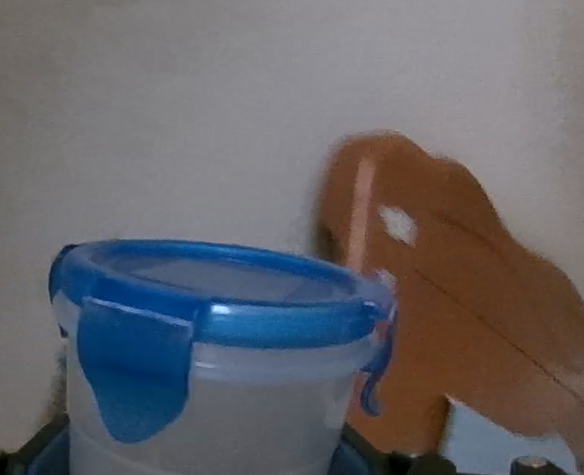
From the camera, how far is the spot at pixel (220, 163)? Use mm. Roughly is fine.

583

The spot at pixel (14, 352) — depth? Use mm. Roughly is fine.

490

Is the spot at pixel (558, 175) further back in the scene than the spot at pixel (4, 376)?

yep

